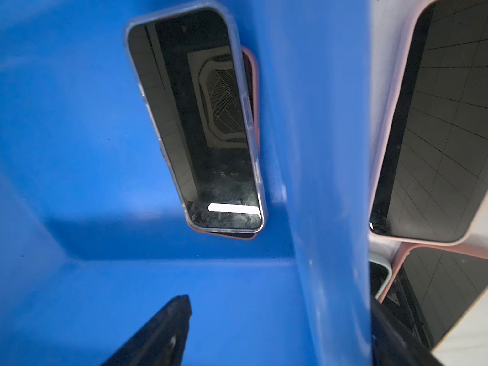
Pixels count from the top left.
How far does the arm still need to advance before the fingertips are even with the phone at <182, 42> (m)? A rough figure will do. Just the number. 0.08
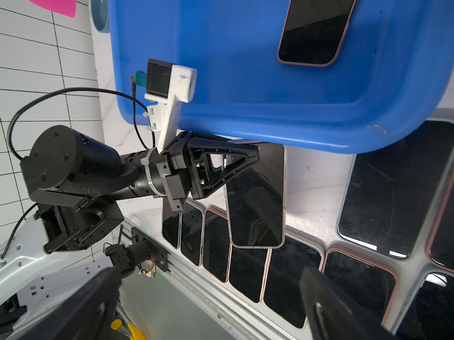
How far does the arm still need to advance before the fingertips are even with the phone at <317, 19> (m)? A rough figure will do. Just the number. 0.21
